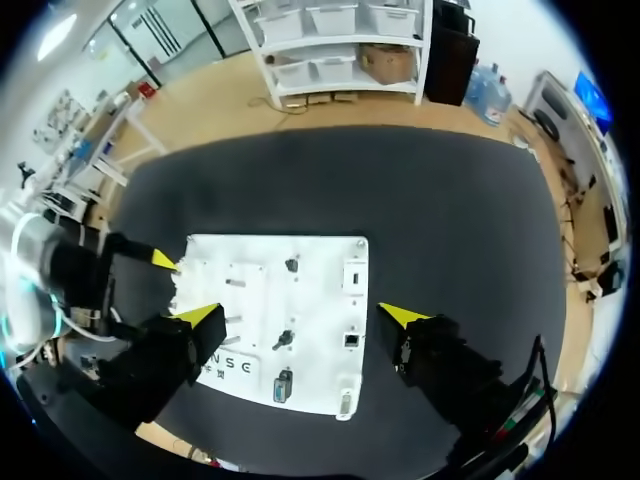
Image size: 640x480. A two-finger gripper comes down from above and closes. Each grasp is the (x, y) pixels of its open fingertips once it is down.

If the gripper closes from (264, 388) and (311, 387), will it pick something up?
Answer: Yes

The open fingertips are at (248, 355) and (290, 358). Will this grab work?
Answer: No

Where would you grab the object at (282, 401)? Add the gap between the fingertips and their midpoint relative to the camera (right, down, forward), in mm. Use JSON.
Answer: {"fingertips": [[272, 383], [300, 384]], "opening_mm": 37, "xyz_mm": [-28, 186, 214]}

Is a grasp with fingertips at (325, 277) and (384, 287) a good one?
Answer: Yes

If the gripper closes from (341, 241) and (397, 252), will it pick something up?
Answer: No

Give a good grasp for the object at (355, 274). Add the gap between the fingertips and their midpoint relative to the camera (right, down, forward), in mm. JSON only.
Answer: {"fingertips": [[335, 280], [375, 280]], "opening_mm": 50, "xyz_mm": [57, 56, 252]}

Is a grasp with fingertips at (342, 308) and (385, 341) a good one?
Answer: No

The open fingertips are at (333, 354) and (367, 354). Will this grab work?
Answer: No

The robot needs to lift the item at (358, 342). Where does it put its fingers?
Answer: [[334, 338], [369, 340]]

